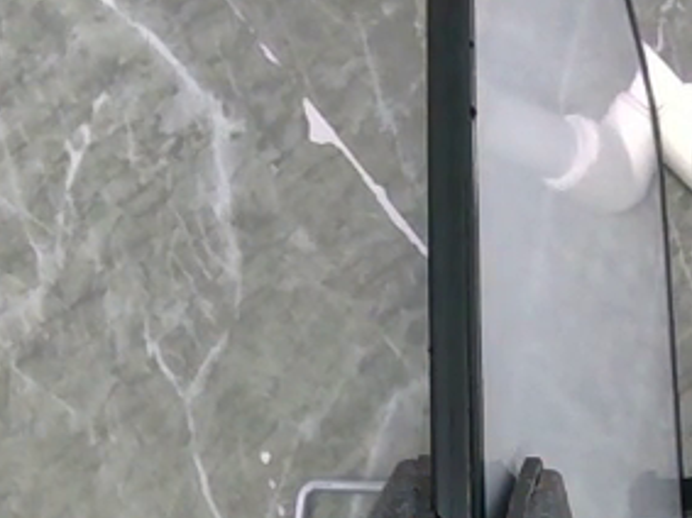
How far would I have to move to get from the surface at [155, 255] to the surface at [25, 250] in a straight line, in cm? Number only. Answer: 4.5
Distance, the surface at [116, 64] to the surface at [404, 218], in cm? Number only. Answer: 12.7
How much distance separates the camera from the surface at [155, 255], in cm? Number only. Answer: 42.1
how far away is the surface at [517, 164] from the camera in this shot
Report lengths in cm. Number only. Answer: 15.9
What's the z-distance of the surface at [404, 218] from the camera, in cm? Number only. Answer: 43.7
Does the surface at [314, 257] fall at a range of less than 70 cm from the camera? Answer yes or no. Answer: Yes.
